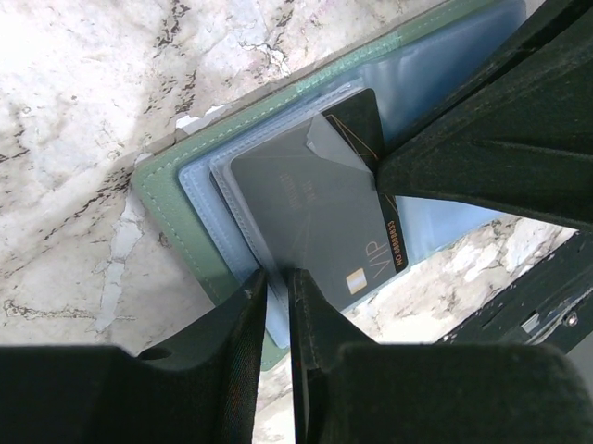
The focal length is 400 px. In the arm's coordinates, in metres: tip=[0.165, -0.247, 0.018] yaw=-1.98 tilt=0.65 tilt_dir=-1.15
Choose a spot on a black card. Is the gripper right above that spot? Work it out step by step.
Black card: pixel (327, 222)
Spot straight below the gripper: (267, 265)
Gap right in the picture ≈ 0.020 m
Gap up in the picture ≈ 0.019 m
Picture right, in the arm's axes = (cos(yaw), sin(yaw)) = (cos(-1.98), sin(-1.98)) = (-0.398, -0.917)
Picture up, in the arm's axes = (-sin(yaw), cos(yaw)) = (0.917, -0.398)
Move = gap right × picture right + gap up × picture up = 0.020 × (-0.398, -0.917) + 0.019 × (0.917, -0.398) = (0.009, -0.026) m
Goal = tip + move = (0.165, -0.247) + (0.009, -0.026) = (0.174, -0.273) m
Length of the move = √(0.009² + (-0.026)²) = 0.028 m
Lined up (within 0.02 m)? 0.028 ≥ 0.02, so no
